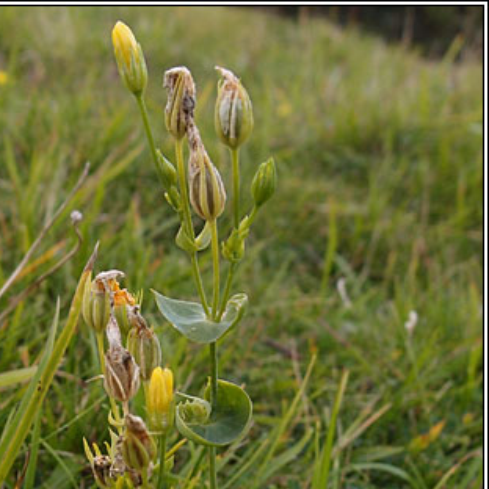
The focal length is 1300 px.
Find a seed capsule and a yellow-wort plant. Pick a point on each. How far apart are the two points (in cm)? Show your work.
Seed capsule: at (204, 181), depth ~ 32.3 cm
Yellow-wort plant: at (171, 411), depth ~ 32.5 cm
Offset across the image ~ 5.8 cm
Depth offset = 32.5 - 32.3 = 0.2 cm
Straight-line distance = sqrt(offset across the image**2 + depth offset**2) = sqrt(5.8**2 + 0.2**2) = 5.8 cm
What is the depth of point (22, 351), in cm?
50.2
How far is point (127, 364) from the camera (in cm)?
32.1
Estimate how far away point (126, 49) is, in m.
0.328
